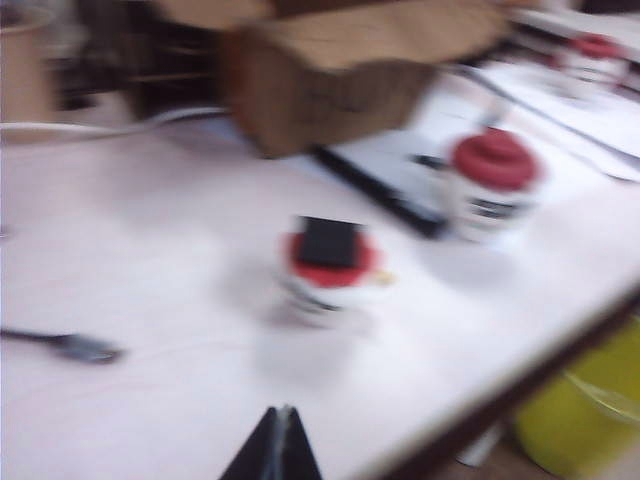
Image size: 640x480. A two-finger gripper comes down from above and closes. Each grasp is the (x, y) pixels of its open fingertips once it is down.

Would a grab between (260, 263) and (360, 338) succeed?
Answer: Yes

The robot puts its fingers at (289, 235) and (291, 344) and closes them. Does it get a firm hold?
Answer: Yes

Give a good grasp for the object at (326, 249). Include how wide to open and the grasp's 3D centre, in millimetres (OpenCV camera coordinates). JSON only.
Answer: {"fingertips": [[261, 276], [398, 293]], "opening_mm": 76, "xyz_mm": [1, 24, 251]}

